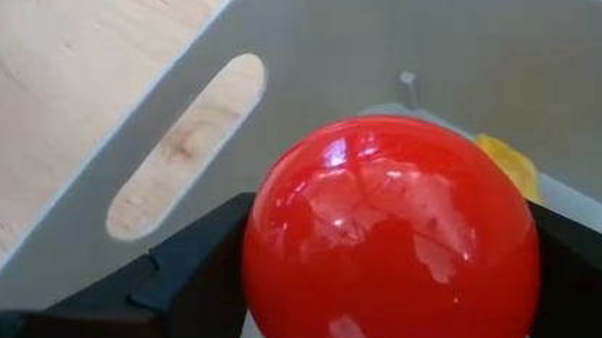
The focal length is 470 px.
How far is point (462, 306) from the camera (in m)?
0.069
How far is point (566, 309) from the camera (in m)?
0.080
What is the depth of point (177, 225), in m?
0.127
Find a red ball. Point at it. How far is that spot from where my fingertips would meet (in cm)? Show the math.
Where the fingertips would meet: pixel (384, 219), depth ~ 11.0 cm
Red ball: pixel (389, 252), depth ~ 6.9 cm
Forward = object depth - fingertip depth = 6.9 - 11.0 = -4.1 cm
Right of the fingertips ~ -0.3 cm
Down from the fingertips ~ -0.2 cm
Straight-line distance = sqrt(forward**2 + right**2 + down**2) = sqrt((-4.1)**2 + (-0.3)**2 + (-0.2)**2) = 4.1 cm
